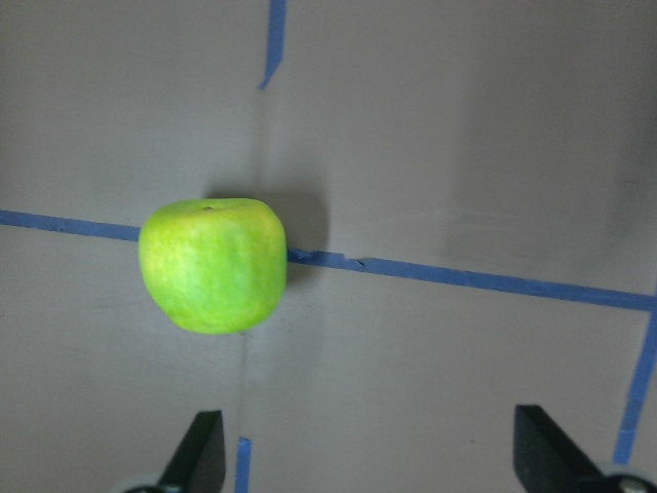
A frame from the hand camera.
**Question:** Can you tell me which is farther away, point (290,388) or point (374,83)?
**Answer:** Point (290,388).

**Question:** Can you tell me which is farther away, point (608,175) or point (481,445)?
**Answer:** Point (481,445).

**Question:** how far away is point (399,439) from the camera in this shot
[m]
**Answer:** About 0.309 m from the camera.

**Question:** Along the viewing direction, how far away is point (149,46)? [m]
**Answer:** I'd say 0.279 m.

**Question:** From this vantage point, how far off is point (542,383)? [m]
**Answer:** Around 0.288 m.

